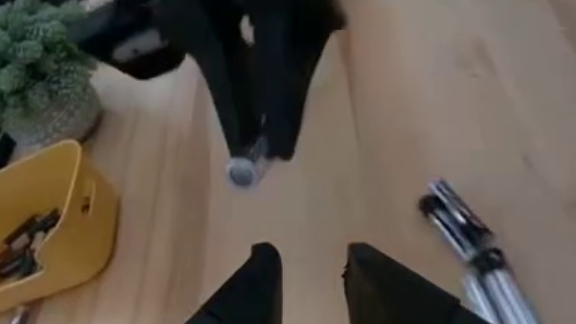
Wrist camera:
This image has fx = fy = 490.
The estimated depth of the surface at x=454, y=321 from the camera is 3 inches.
The surface at x=177, y=232 sits deeper in the scene than the surface at x=436, y=144, by 2 inches.
Measured from the camera, the farther of the surface at x=103, y=203 and the surface at x=534, y=90 is the surface at x=103, y=203.
A straight line from the surface at x=534, y=90 to the surface at x=103, y=203 would be 12 inches long.
The estimated distance from the surface at x=436, y=144 to the surface at x=151, y=226 is 8 inches.
The distance of the surface at x=371, y=82 from the surface at x=454, y=321 is about 11 inches.
From the lens, the surface at x=151, y=226 is about 14 inches away.
